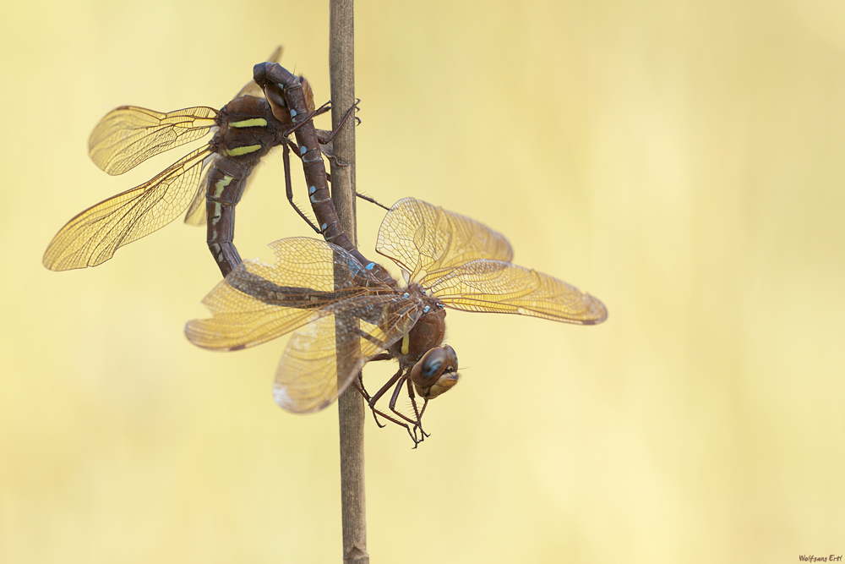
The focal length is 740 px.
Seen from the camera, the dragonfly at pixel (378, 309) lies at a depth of 137 mm.
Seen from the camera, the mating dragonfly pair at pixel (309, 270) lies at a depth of 139 mm.
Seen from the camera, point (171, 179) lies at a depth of 154 mm.
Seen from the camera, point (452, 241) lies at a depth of 165 mm.
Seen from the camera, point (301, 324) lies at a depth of 131 mm.
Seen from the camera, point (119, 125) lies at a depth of 150 mm.
